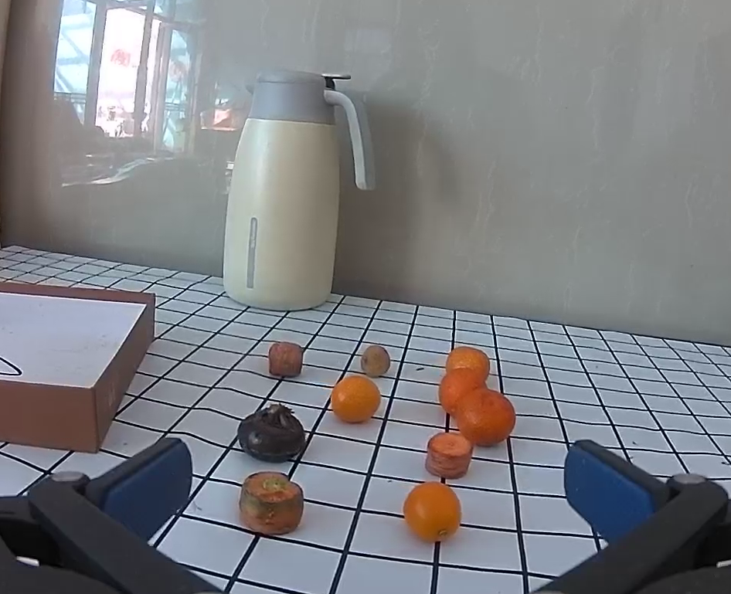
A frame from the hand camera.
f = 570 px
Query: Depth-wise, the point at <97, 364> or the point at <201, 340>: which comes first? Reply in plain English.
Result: The point at <97, 364> is nearer.
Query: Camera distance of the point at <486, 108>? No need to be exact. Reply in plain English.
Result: 70 centimeters, roughly.
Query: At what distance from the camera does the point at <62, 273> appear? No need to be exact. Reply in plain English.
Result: Somewhere near 71 centimeters.
